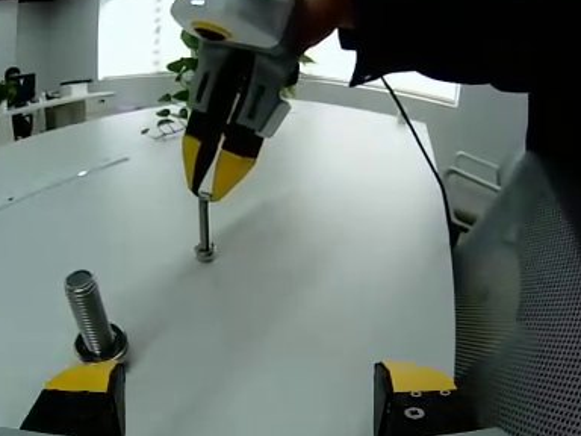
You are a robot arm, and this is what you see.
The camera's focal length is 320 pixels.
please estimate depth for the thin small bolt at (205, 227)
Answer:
Maybe 0.278 m.
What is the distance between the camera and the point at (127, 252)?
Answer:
The depth is 0.287 m.
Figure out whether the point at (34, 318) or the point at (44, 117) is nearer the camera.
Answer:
The point at (34, 318), I think.
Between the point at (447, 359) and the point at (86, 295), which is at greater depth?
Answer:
The point at (447, 359) is deeper.
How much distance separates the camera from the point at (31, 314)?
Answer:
Maybe 0.185 m.
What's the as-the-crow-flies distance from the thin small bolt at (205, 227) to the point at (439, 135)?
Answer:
About 2.429 m apart.
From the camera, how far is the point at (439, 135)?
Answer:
The point at (439, 135) sits about 2.257 m away.
